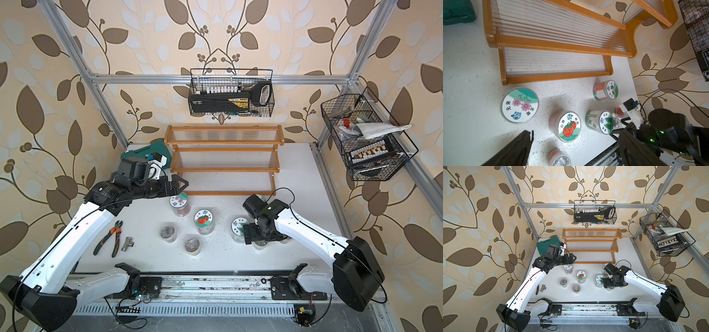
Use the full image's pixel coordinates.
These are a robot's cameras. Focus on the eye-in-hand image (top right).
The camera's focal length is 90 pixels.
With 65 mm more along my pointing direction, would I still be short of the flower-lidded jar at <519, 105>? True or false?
True
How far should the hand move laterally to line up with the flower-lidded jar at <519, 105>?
Left by 135 mm
